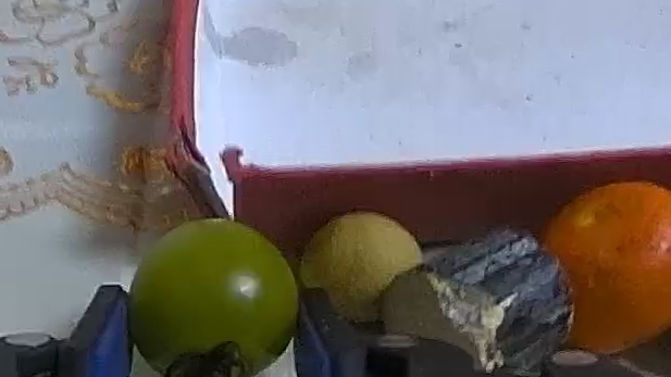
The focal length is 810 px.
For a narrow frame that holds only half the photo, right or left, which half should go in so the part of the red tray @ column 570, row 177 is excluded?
Left.
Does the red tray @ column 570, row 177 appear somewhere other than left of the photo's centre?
Yes.
